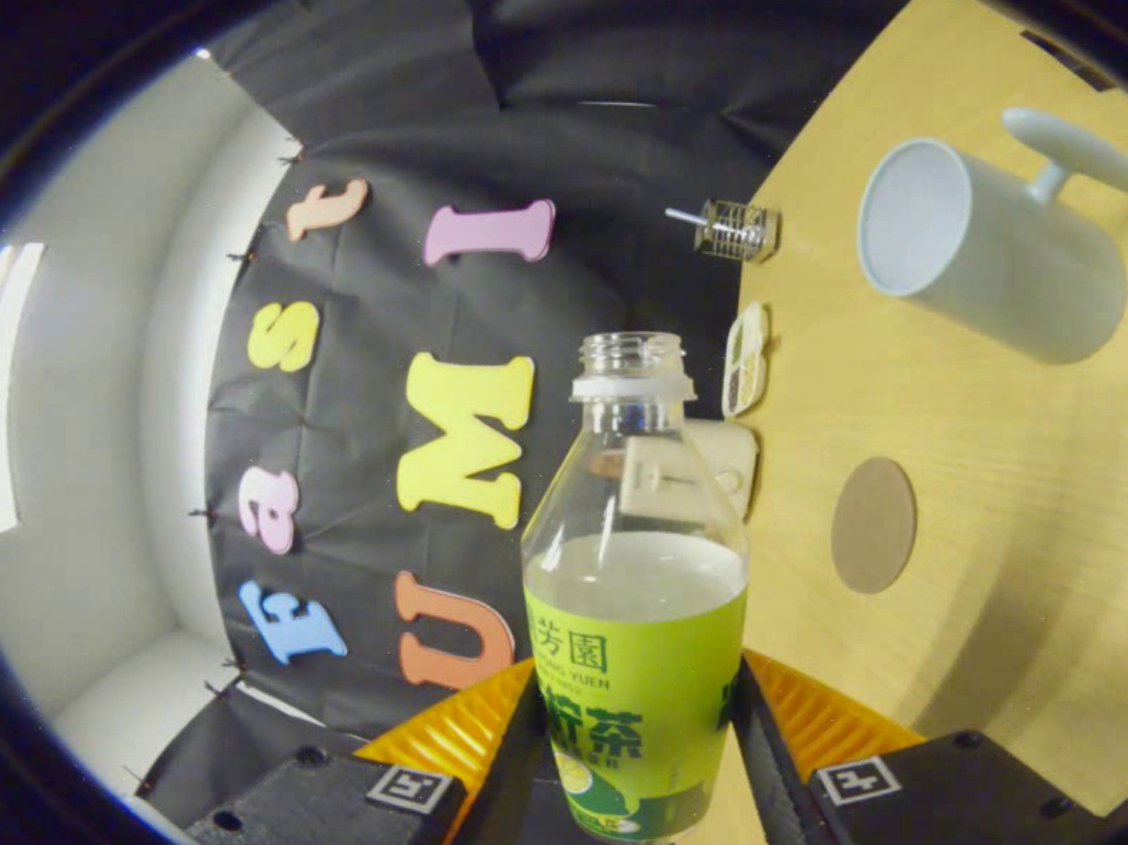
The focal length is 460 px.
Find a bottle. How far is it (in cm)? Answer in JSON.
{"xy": [636, 588], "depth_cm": 10.3}
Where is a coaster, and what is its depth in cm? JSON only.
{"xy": [875, 525], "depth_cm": 30.3}
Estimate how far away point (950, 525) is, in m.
0.225
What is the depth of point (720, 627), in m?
0.109
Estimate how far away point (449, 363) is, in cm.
81.7
